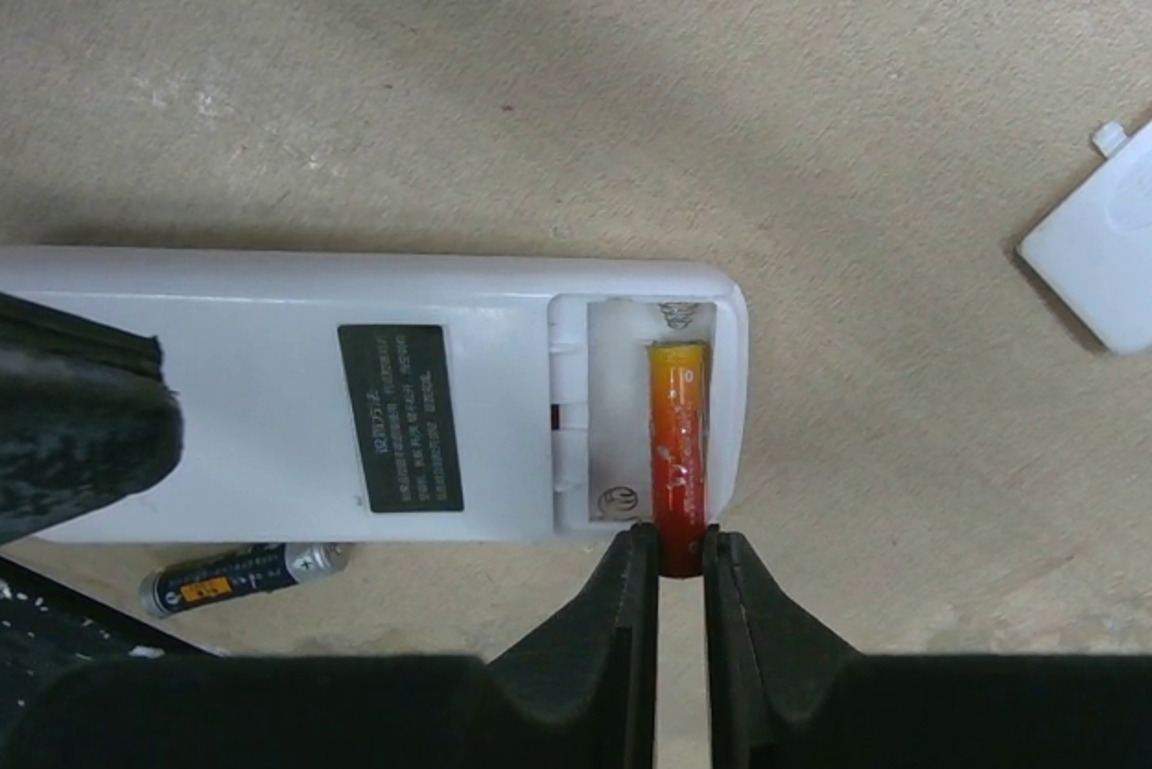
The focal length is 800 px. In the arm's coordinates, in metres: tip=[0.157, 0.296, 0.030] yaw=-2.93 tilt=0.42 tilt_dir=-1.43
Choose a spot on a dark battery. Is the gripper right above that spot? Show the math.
Dark battery: at (270, 567)
Where the gripper would land: (682, 481)
Gap right in the picture ≈ -0.085 m
Gap up in the picture ≈ -0.014 m
Picture right, in the arm's axes = (cos(yaw), sin(yaw)) = (cos(-2.93), sin(-2.93)) = (-0.978, -0.210)
Picture up, in the arm's axes = (-sin(yaw), cos(yaw)) = (0.210, -0.978)
Move = gap right × picture right + gap up × picture up = -0.085 × (-0.978, -0.210) + (-0.014) × (0.210, -0.978) = (0.080, 0.032) m
Target = tip + move = (0.157, 0.296) + (0.080, 0.032) = (0.237, 0.328) m
Length of the move = √(0.080² + 0.032²) = 0.086 m
Lined up (within 0.02 m)? 0.086 ≥ 0.02, so no
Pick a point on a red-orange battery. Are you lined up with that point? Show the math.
Red-orange battery: at (677, 360)
Where the gripper would land: (682, 481)
Gap right in the picture ≈ -0.002 m
Gap up in the picture ≈ 0.034 m
Picture right, in the arm's axes = (cos(yaw), sin(yaw)) = (cos(-2.93), sin(-2.93)) = (-0.978, -0.210)
Picture up, in the arm's axes = (-sin(yaw), cos(yaw)) = (0.210, -0.978)
Move = gap right × picture right + gap up × picture up = -0.002 × (-0.978, -0.210) + 0.034 × (0.210, -0.978) = (0.009, -0.033) m
Target = tip + move = (0.157, 0.296) + (0.009, -0.033) = (0.166, 0.263) m
Length of the move = √(0.009² + (-0.033)²) = 0.034 m
Lined up (within 0.02 m)? 0.034 ≥ 0.02, so no
